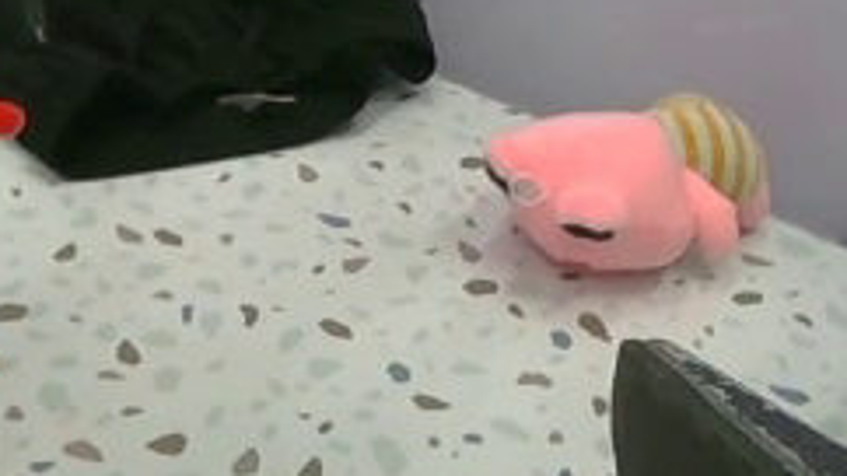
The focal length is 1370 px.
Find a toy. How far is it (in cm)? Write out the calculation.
Location: (621, 194)
Opposite edges: (617, 114), (645, 272)
Size in pixels = sqrt((645 - 617)^2 + (272 - 114)^2) = 160 px
Actual size ≈ 9.3 cm
Depth = focal length * actual size / size in pixels = 1370 * 9.3 / 160 = 79.6 cm
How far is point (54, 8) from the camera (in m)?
0.971
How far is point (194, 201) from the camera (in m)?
0.835
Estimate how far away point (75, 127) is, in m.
0.854
